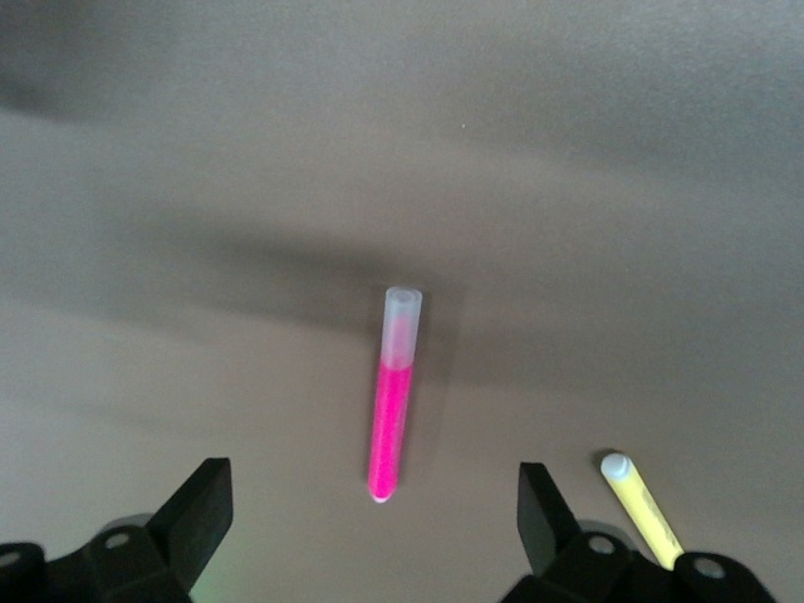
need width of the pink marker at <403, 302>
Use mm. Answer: 15 millimetres
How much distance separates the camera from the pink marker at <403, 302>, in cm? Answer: 20.6 centimetres
